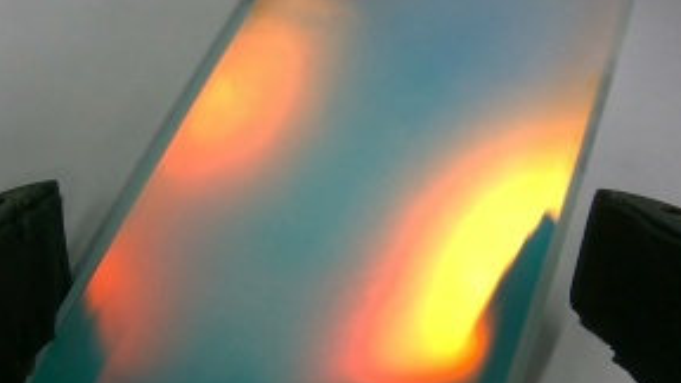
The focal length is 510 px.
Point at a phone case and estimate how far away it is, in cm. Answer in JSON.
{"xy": [299, 322], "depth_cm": 7.9}
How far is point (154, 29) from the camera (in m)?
0.109
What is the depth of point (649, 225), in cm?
7.0
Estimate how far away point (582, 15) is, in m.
0.118
